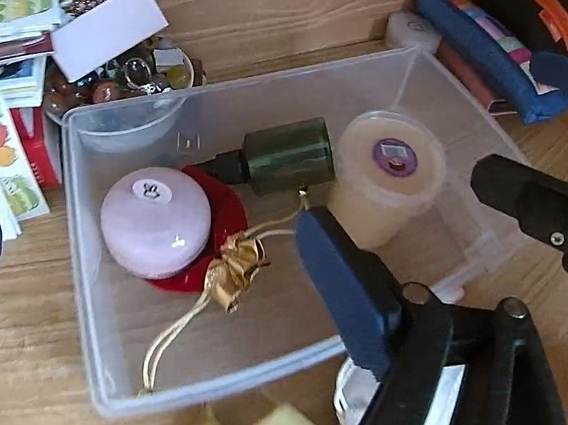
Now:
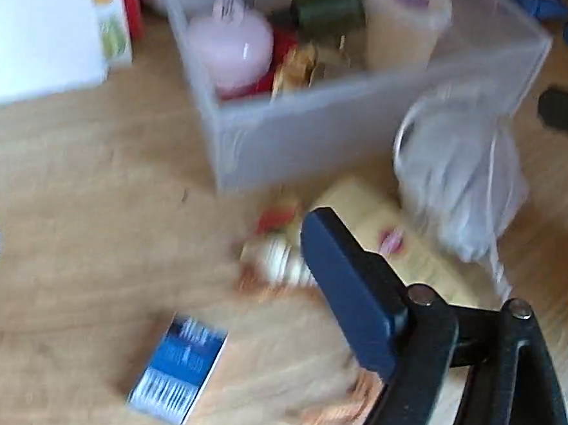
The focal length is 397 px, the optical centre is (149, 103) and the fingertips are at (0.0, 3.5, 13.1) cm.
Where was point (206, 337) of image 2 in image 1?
out of view
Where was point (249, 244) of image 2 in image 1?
out of view
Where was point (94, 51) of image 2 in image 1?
[2, 210]
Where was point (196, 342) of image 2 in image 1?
out of view
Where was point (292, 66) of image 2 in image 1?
[228, 267]
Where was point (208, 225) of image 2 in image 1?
out of view
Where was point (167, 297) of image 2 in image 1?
out of view
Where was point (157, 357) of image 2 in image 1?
out of view
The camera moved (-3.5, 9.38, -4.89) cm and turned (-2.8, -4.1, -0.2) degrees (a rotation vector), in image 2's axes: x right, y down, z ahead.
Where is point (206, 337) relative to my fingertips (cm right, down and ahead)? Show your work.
Same point in image 1: out of view, so can't triangulate
Depth by eye ~ 15.1 cm
Right of the camera ~ 2.5 cm
Down from the camera ~ 10.3 cm
From the fingertips = (right, down, depth) - fingertips = (2.5, 10.3, 15.1) - (0.0, 3.5, 13.1) = (2.5, 6.8, 2.0) cm
Between the fingers? no
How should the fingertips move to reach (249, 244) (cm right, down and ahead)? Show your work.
Same point in image 1: out of view, so can't triangulate
Depth by eye ~ 18.0 cm
Right of the camera ~ 4.9 cm
Down from the camera ~ 6.8 cm
From the fingertips = (right, down, depth) - fingertips = (4.9, 6.8, 18.0) - (0.0, 3.5, 13.1) = (4.9, 3.3, 4.9) cm
Between the fingers? no
